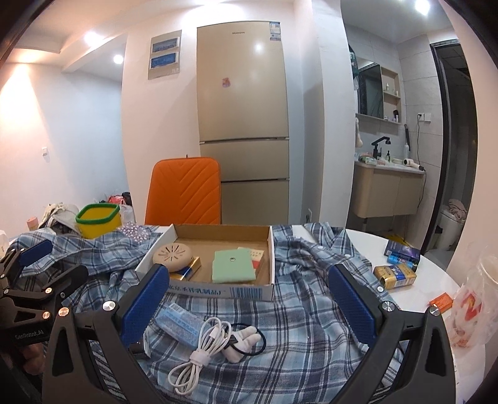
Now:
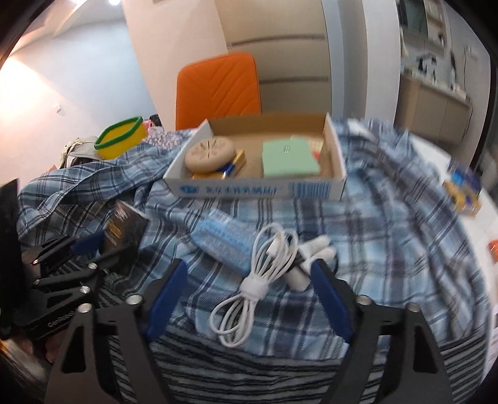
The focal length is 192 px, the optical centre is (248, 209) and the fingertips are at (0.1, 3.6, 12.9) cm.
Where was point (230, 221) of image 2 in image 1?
[185, 312]
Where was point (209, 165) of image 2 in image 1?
[171, 267]
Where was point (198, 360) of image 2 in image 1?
[160, 401]
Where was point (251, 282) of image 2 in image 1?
[197, 353]
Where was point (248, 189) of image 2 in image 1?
[199, 290]
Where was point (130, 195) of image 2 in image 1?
[106, 276]
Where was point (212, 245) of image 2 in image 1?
[171, 327]
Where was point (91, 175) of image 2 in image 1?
[77, 251]
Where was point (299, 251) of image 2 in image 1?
[233, 336]
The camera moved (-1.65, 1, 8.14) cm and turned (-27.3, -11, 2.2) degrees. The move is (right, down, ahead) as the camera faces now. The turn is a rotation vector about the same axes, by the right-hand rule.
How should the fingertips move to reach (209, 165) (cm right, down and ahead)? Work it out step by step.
In image 1: (171, 267)
Lens distortion: too large to triangulate
Depth by eye ≈ 26.0 cm
Right of the camera ≈ -5.5 cm
Down from the camera ≈ -6.2 cm
Offset = (right, down, depth) - fingertips = (-5.5, -6.2, 26.0) - (0.1, 3.6, 12.9) = (-5.6, -9.8, 13.1) cm
Between the fingers? no
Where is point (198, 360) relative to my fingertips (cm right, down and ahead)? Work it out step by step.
In image 1: (160, 401)
Lens distortion: too large to triangulate
Depth by eye ≈ 11.2 cm
Right of the camera ≈ -4.0 cm
Down from the camera ≈ 12.0 cm
Offset = (right, down, depth) - fingertips = (-4.0, 12.0, 11.2) - (0.1, 3.6, 12.9) = (-4.1, 8.4, -1.7) cm
Between the fingers? no
